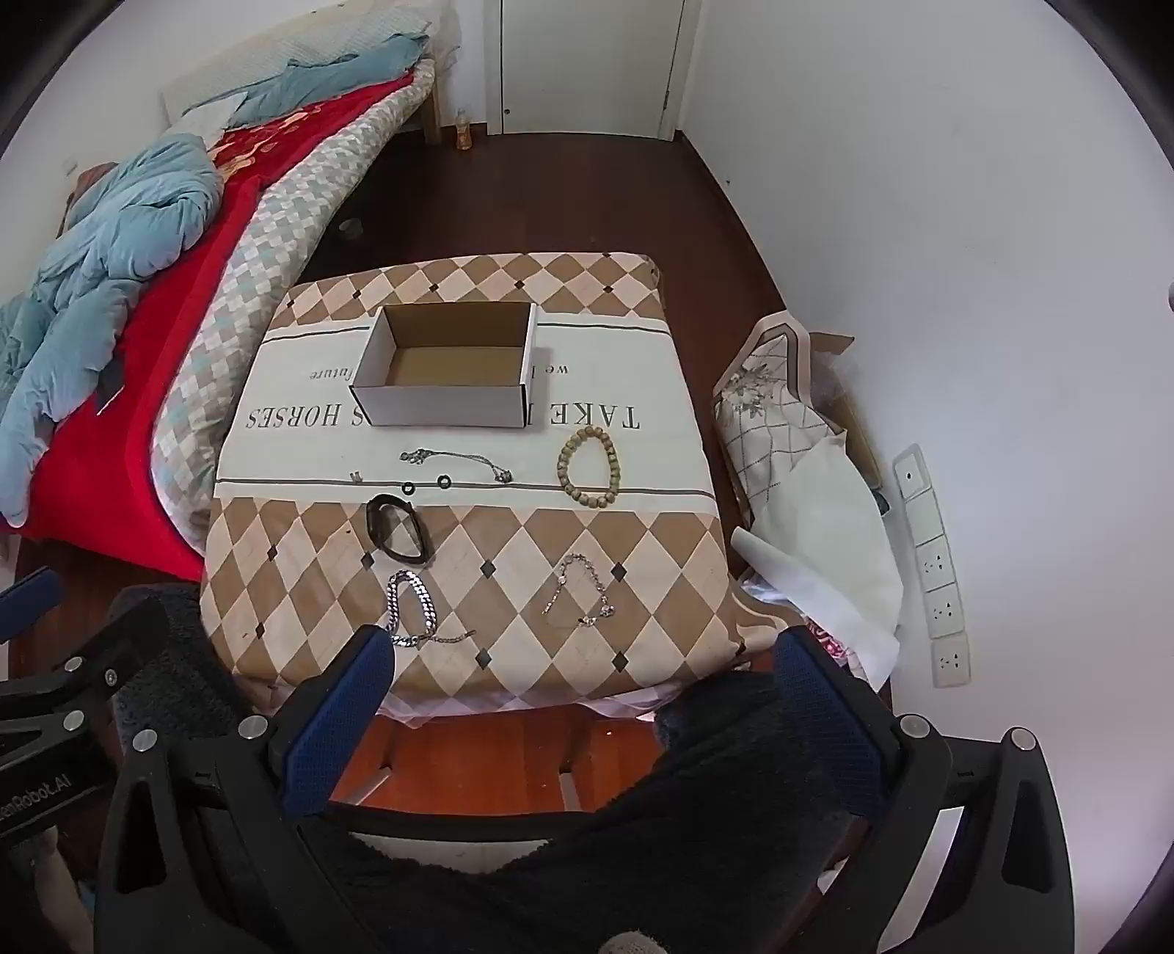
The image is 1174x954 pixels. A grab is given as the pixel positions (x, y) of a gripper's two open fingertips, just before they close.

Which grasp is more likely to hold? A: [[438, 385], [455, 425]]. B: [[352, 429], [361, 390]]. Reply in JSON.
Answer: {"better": "A", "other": "finger_hits_object"}

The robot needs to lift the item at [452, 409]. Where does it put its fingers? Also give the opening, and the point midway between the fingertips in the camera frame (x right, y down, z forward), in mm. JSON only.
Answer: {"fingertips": [[506, 351], [557, 348]], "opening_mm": 55, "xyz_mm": [-56, -159, 461]}

